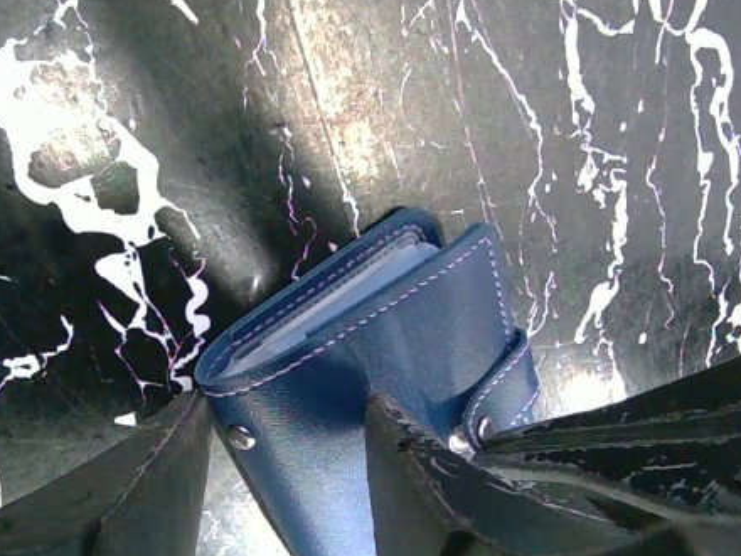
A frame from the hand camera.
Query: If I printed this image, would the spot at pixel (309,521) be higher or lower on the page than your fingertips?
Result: lower
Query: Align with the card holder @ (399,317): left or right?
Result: right
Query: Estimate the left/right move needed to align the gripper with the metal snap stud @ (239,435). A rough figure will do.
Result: left by 0.01 meters
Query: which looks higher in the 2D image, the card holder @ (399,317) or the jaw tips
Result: the card holder @ (399,317)
